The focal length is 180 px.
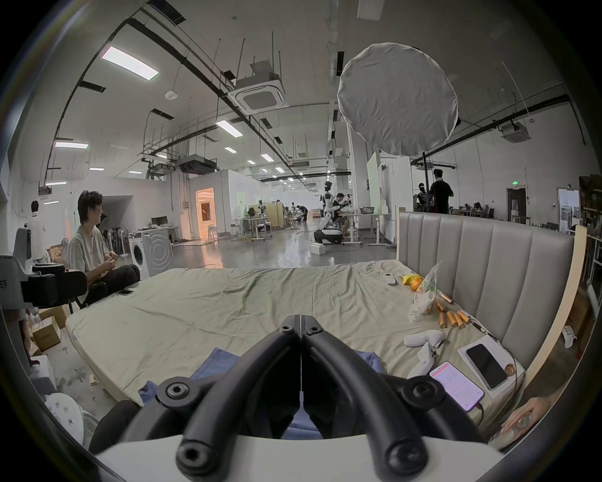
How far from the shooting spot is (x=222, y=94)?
2.74 meters

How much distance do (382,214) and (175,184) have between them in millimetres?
8334

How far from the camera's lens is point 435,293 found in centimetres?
50.9

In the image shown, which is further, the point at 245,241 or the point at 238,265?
the point at 245,241

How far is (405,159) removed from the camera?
2.40 meters

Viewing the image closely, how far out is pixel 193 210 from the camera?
282.58 inches

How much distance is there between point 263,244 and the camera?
5.20m

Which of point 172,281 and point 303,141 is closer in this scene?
point 172,281

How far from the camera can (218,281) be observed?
1.06 metres

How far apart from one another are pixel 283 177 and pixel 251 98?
4.64 metres

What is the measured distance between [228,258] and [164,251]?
1.55 meters

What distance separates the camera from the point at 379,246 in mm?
3797

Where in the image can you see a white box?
(500, 393)

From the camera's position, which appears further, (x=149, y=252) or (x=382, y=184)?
(x=382, y=184)

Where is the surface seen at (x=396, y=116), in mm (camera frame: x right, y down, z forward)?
(651, -848, 906)

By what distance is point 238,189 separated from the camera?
7351 millimetres

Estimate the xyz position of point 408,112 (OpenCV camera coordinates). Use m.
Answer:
(0.702, -0.845, 0.824)

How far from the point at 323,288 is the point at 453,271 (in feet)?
2.08
